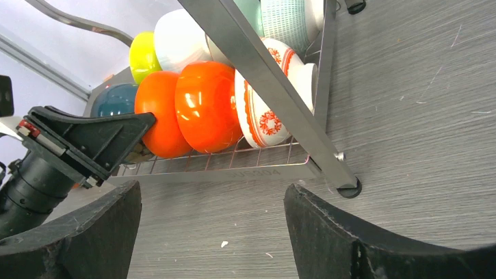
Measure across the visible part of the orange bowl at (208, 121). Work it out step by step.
True span ≈ 10.1 cm
Opposite edges: (201, 61), (212, 152)
Span in the image = sqrt((212 - 201)^2 + (152 - 61)^2) = 92 px
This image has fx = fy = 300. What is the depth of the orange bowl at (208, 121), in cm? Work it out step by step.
Depth = focal length * true span / span in the image = 300 * 10.1 / 92 = 32.9 cm
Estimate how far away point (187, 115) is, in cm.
31.0
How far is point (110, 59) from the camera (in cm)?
85.2
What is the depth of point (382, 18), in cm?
36.5
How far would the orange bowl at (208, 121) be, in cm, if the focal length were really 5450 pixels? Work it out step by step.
Depth = focal length * true span / span in the image = 5450 * 10.1 / 92 = 598.3 cm
